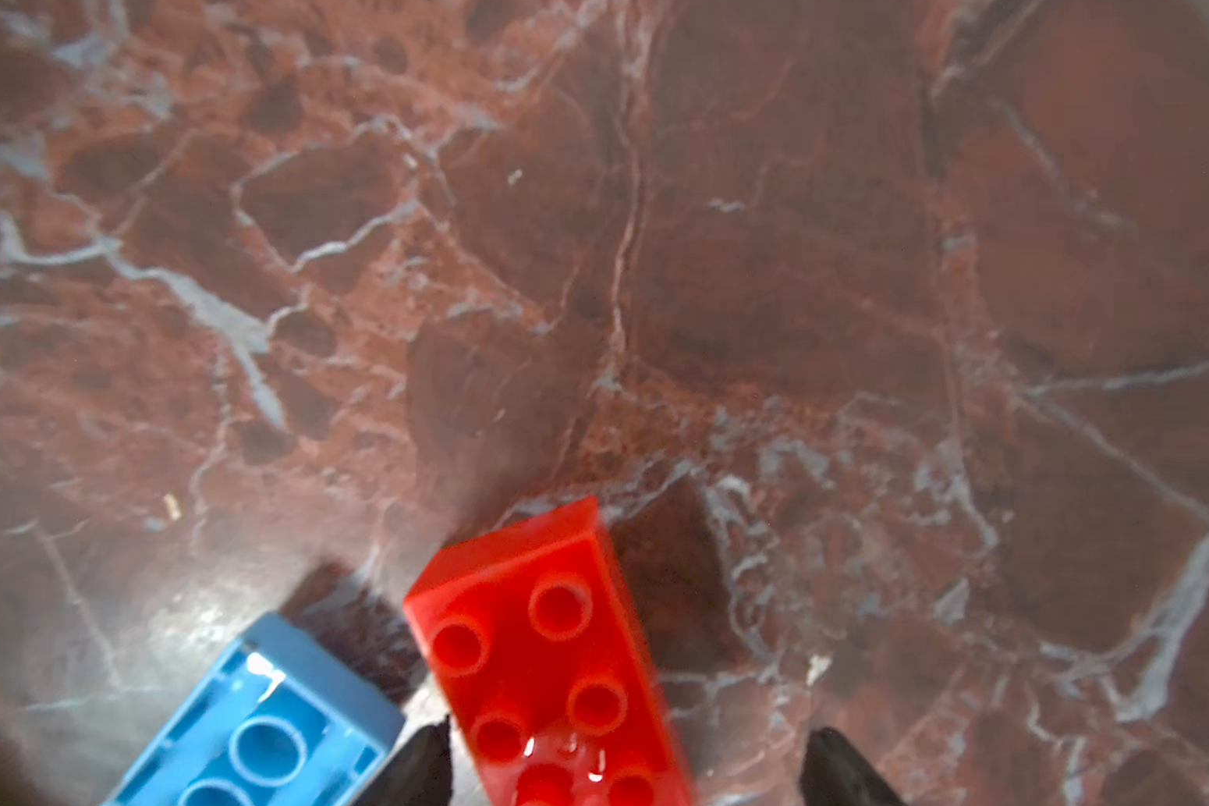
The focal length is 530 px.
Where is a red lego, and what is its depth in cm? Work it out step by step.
Pixel: (517, 606)
Opposite edges: (472, 754), (657, 689)
Size in pixels = √((657 - 472)² + (754 - 689)²) = 196 px
Real size ≈ 3.0 cm
Distance = focal length × real size / size in pixels = 530 × 3.0 / 196 = 8.1 cm
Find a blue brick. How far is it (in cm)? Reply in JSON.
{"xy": [262, 759], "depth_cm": 9.4}
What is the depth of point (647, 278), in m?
0.091
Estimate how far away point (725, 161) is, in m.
0.088
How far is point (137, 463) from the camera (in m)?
0.094
